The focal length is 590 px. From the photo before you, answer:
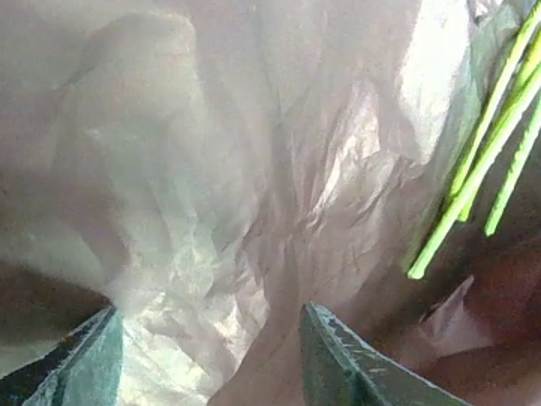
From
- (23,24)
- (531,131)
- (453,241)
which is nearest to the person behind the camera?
(23,24)

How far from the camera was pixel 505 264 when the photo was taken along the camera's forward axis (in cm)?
32.5

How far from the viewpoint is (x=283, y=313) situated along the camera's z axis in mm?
209

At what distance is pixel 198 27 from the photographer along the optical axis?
4.75 inches

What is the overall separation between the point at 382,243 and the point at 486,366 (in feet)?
0.338

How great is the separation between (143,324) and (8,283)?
4.7 centimetres

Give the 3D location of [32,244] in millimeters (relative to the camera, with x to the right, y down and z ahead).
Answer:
(-47, 8, 112)

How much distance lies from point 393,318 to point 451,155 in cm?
9.7

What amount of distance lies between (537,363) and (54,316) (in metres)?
0.242

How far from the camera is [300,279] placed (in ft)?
0.679

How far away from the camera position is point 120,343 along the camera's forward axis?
0.471 ft

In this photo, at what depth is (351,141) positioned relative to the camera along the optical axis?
7.42 inches

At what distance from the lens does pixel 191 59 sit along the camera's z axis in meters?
0.123

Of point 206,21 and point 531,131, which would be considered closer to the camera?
point 206,21

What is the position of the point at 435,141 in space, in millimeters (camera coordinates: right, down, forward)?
(60, -22, 224)

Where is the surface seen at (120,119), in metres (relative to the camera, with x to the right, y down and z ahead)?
(-0.030, -0.017, 0.116)

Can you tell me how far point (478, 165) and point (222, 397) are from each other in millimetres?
154

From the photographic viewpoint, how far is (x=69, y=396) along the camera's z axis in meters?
0.093

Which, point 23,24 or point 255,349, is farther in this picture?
point 255,349

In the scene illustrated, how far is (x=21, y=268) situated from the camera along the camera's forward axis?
113mm

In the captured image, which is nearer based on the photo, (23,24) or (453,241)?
(23,24)

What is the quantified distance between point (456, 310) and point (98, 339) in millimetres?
248

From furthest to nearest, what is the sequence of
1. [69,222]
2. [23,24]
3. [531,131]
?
[531,131] → [69,222] → [23,24]
